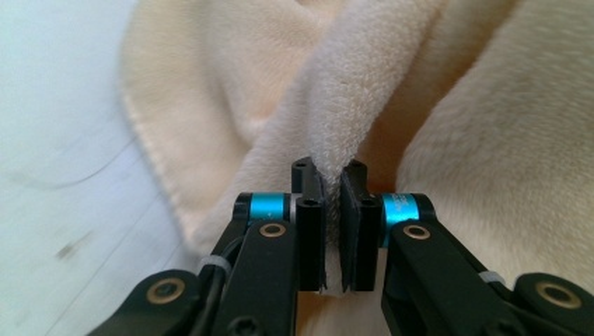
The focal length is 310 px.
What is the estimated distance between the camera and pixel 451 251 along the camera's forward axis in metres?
0.065

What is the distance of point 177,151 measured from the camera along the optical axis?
0.164 meters

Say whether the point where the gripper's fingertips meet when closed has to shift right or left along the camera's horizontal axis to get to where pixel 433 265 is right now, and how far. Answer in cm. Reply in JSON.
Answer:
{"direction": "right", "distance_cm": 1.8}

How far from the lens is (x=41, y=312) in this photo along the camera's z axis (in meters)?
0.121

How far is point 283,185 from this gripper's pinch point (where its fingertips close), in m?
0.022

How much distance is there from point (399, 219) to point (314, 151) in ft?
0.145

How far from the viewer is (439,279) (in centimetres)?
5.7

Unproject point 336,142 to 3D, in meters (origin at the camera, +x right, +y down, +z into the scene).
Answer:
(0.014, -0.009, 0.108)

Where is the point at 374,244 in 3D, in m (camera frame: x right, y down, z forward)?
(0.021, 0.020, 0.081)

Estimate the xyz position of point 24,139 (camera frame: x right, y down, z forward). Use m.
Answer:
(-0.142, -0.015, 0.157)

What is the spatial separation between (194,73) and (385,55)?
130mm

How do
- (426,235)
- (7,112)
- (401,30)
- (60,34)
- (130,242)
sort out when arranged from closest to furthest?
(426,235) < (401,30) < (130,242) < (7,112) < (60,34)

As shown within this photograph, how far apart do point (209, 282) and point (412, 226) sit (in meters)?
0.048

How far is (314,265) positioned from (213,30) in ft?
0.569

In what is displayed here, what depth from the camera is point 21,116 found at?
0.164 m

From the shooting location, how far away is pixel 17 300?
0.122 metres

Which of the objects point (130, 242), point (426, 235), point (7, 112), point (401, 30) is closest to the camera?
point (426, 235)

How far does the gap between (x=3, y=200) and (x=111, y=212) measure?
0.049 m

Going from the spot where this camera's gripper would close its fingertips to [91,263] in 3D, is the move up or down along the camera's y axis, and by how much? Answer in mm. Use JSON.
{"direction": "down", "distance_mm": 34}

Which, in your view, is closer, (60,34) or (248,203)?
(248,203)

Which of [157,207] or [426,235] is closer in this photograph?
[426,235]

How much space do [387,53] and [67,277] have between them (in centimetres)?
15.5

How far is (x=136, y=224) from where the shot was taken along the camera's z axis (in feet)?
0.466

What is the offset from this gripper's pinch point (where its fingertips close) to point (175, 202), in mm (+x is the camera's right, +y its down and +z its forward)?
(-69, 9, 36)

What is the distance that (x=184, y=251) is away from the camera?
0.136 metres

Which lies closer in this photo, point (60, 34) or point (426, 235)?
point (426, 235)

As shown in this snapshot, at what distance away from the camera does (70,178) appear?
15.0 centimetres
